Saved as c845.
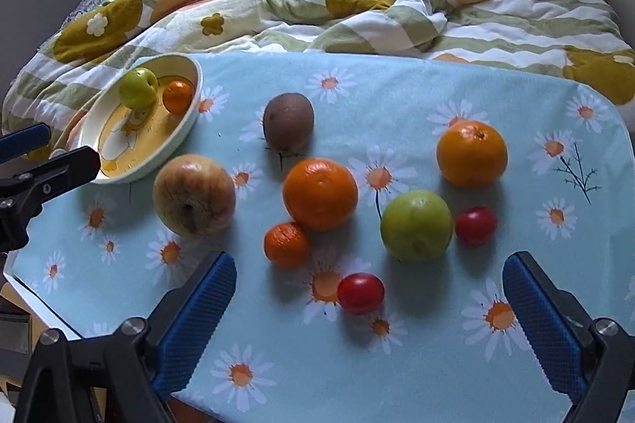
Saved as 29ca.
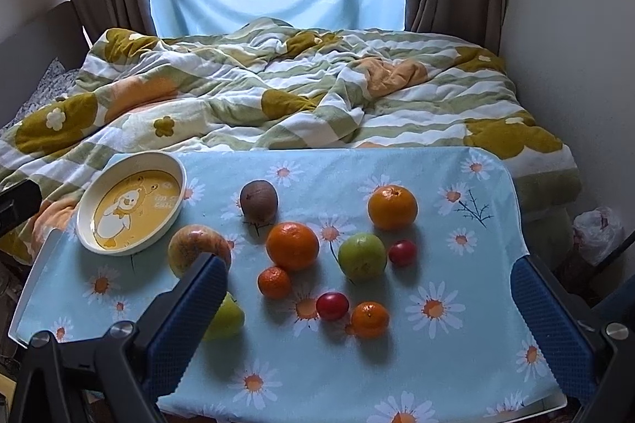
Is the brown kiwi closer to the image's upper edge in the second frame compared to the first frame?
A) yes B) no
B
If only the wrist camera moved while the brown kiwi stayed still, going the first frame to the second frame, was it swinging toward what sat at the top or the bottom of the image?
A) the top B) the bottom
A
